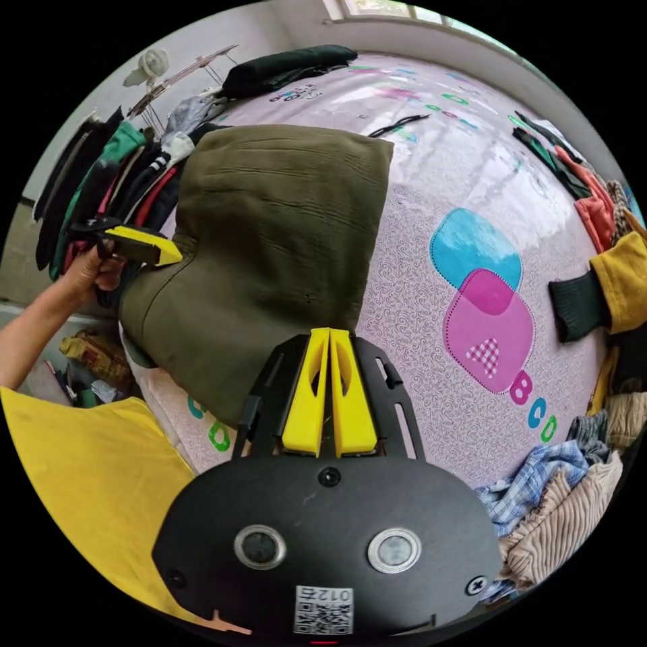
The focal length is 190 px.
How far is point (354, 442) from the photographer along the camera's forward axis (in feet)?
0.19

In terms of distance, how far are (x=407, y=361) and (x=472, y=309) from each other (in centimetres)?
11.8

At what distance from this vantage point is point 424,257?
0.738ft

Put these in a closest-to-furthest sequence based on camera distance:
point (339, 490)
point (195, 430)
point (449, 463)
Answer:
point (339, 490) < point (449, 463) < point (195, 430)

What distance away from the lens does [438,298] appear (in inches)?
8.56

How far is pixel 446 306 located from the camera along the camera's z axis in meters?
0.21

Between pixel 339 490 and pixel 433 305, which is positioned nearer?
pixel 339 490

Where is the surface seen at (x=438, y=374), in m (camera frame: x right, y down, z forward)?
(0.144, 0.058, 0.209)

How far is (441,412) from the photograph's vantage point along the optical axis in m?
0.20

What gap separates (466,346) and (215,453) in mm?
414

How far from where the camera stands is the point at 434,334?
0.706ft

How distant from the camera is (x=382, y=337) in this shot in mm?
228

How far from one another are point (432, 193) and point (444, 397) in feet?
1.01

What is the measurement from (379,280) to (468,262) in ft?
0.45

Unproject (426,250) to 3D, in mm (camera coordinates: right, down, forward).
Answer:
(140, -108, 225)

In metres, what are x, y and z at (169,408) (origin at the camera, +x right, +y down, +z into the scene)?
(-0.312, 0.159, 0.283)

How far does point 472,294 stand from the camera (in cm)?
20.7

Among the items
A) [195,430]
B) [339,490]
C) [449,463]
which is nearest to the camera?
[339,490]

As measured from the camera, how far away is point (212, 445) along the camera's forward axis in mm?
248

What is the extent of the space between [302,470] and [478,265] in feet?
1.01

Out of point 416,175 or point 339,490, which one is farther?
point 416,175

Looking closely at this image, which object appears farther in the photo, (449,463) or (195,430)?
(195,430)

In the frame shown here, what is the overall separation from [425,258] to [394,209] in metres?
0.09
